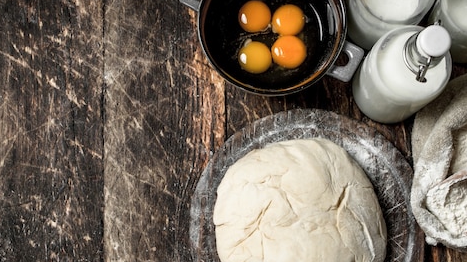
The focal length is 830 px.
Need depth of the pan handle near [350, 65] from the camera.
Around 97.5 cm
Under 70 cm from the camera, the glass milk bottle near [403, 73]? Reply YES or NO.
NO
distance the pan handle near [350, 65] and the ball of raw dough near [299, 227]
Around 20.0 cm
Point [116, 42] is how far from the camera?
Around 107.3 cm
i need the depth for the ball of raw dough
Around 94.6 cm
